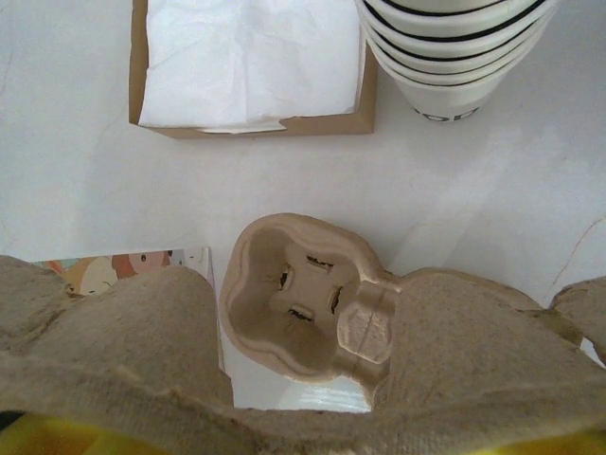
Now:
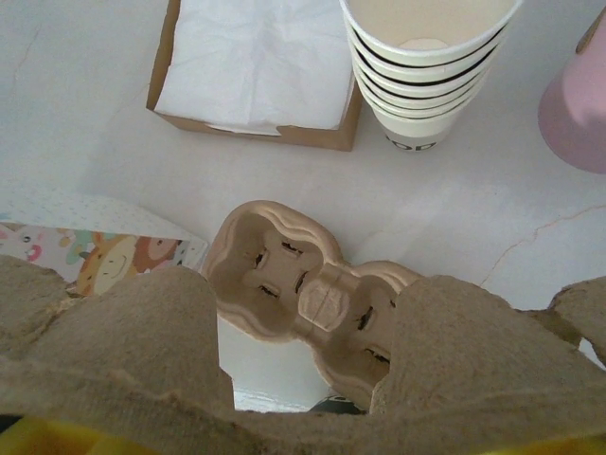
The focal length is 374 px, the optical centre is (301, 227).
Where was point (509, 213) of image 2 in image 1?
[586, 181]
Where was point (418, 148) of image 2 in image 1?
[456, 117]
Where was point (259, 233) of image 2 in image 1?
[279, 249]
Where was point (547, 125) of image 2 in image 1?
out of view
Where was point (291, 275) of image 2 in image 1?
[323, 294]
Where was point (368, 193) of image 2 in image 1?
[401, 181]
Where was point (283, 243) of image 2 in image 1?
[308, 257]
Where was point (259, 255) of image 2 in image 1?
[283, 274]
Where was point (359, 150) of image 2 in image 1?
[382, 130]
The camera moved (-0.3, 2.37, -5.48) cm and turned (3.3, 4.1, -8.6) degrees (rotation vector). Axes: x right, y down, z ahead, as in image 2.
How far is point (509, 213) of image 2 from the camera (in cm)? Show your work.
Same point in image 1: (586, 181)
Lens distortion: small
Without the rotation = (586, 181) rotated by (-3.3, -4.1, 8.6) degrees = (547, 243)
Parallax in x = 547 - 509 = 38 px
Pixels from centre = 547 - 301 = 246 px
Depth = (focal length * move right - pixels from centre * move ahead) / parallax = (374 * (-0.3) - 246 * (-5.48)) / 38 = (-112.2 - (-1348.08)) / 38 = 1235.88 / 38 = 32.5 cm
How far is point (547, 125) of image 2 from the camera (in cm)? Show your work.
Same point in image 1: out of view, so can't triangulate
Depth by eye ~ 30.8 cm
